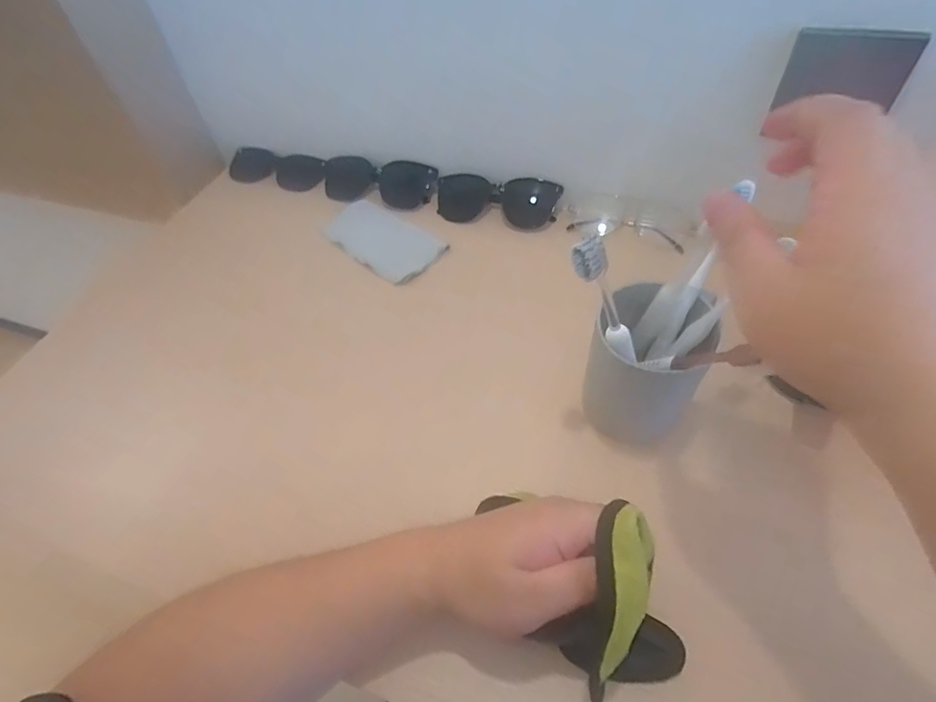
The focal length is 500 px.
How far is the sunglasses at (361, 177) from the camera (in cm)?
60.2
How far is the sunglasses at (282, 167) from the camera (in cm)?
63.9
